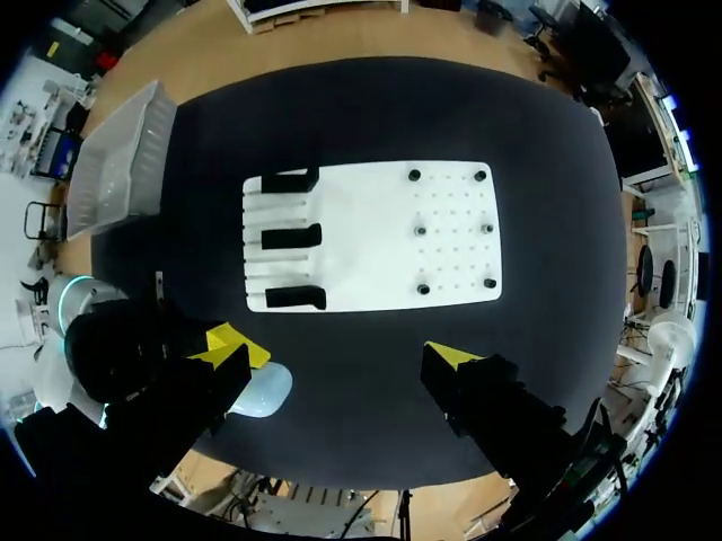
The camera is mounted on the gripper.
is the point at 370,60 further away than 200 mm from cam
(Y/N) Y
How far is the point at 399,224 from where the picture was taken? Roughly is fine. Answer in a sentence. The camera is 243 mm from the point at 399,224.
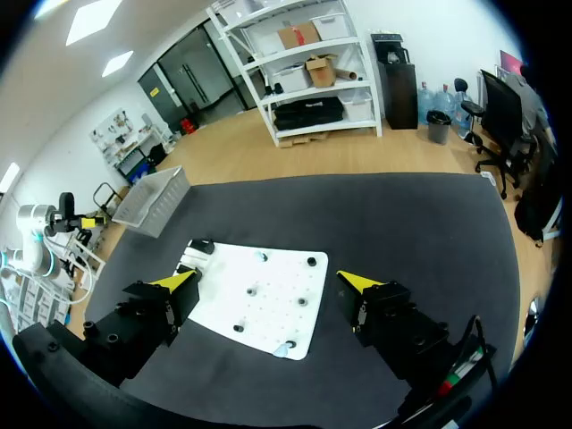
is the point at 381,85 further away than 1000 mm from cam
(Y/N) Y
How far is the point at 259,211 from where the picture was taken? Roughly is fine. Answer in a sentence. The camera is 388 mm from the point at 259,211.
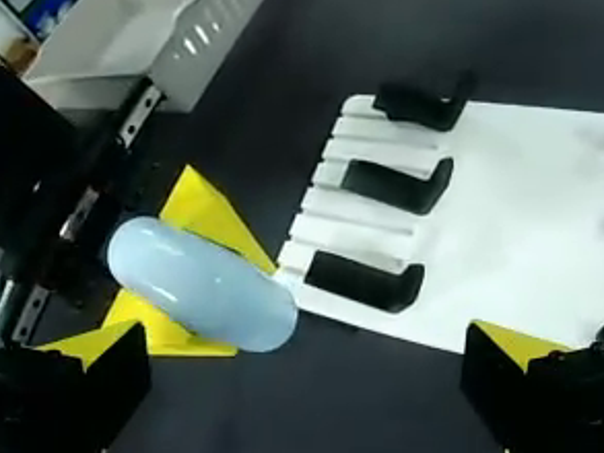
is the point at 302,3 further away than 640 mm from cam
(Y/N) N
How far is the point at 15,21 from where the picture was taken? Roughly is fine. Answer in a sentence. The camera is 2718 mm from the point at 15,21.
